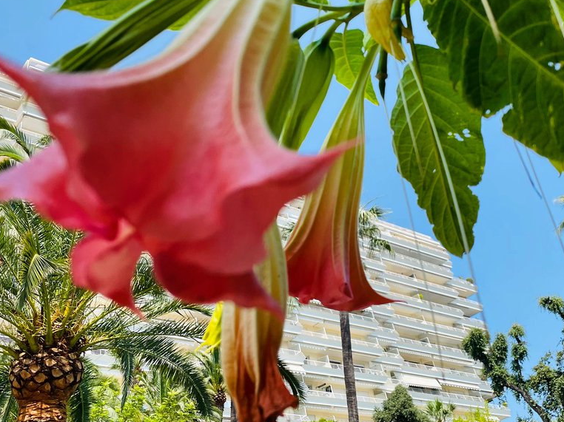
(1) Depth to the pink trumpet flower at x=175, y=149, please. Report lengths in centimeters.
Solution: Depth: 35.2 cm.
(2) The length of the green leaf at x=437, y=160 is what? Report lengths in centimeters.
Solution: My estimate is 20.3 cm.
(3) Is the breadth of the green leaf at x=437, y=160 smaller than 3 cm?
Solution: no
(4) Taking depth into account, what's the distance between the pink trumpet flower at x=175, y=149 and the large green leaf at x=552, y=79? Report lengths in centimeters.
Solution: Roughly 27.4 cm in a straight line.
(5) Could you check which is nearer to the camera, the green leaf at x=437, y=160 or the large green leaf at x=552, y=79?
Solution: The large green leaf is closer to the camera.
